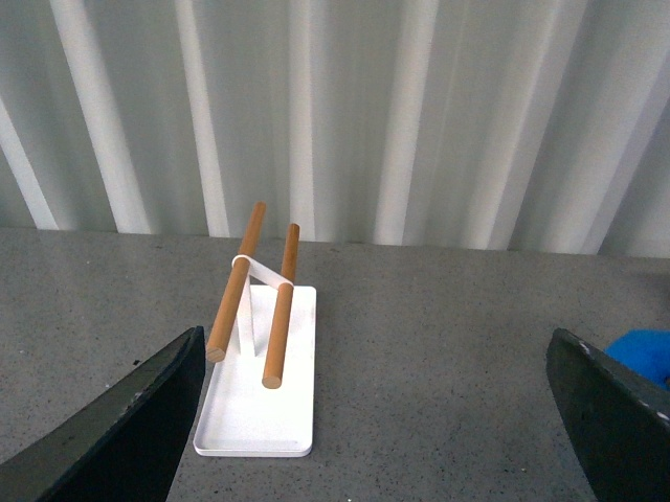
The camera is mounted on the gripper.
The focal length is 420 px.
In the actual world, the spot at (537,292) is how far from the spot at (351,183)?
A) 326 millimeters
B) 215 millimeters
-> A
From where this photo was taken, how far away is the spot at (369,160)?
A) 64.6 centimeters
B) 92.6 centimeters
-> A
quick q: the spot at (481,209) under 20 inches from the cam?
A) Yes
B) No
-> B
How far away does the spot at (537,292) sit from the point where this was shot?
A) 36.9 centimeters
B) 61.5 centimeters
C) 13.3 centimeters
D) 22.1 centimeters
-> B
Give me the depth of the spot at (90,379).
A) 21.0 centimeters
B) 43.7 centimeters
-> B
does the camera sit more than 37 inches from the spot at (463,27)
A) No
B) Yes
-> A
